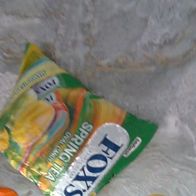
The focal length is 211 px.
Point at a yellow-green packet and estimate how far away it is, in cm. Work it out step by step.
Position in the image: (70, 152)
Endpoints: (7, 102), (116, 174)
Size in pixels = sqrt((116 - 7)**2 + (174 - 102)**2) = 131 px
Actual size ~ 13.5 cm
Depth = focal length * actual size / size in pixels = 211 * 13.5 / 131 = 21.7 cm
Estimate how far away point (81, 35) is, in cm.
22.6
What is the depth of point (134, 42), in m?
0.210
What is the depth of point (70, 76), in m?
0.217
